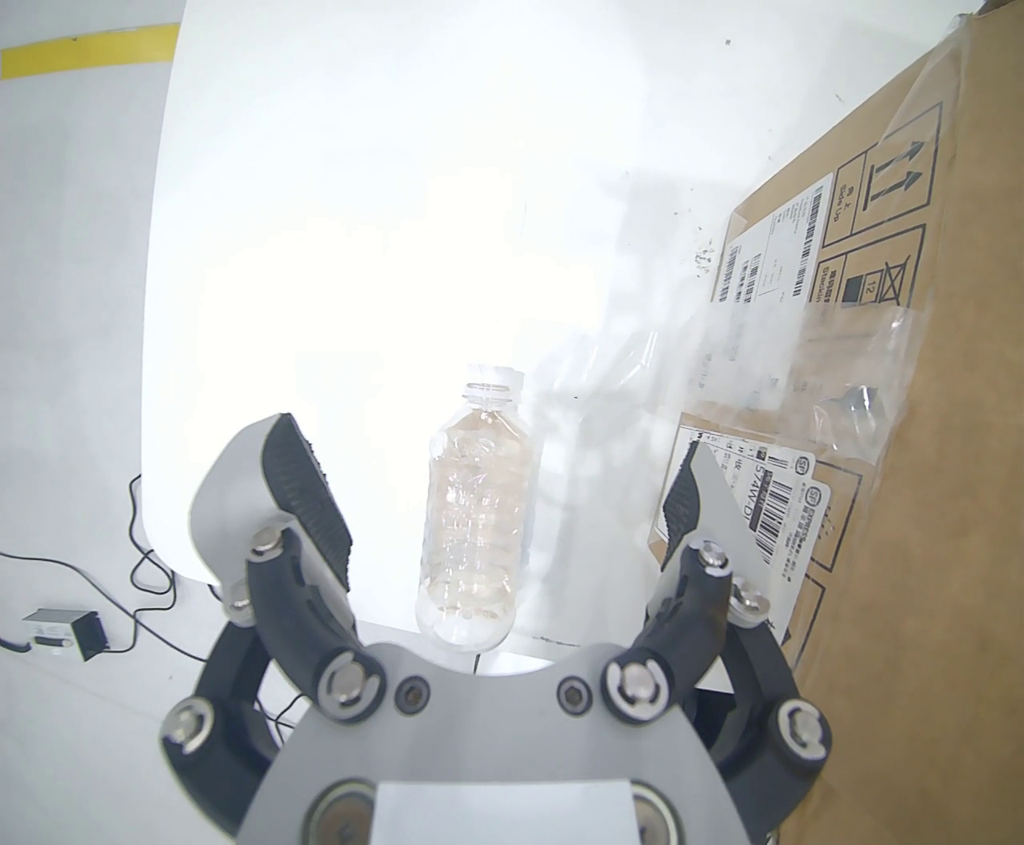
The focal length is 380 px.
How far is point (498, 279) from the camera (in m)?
0.260
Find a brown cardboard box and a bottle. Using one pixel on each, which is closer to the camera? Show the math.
Brown cardboard box: pixel (886, 262), depth ≈ 11.2 cm
Bottle: pixel (482, 458), depth ≈ 25.8 cm
Compare the depths: 11.2 < 25.8
Answer: brown cardboard box
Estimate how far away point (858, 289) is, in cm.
12.4
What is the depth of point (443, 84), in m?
0.240
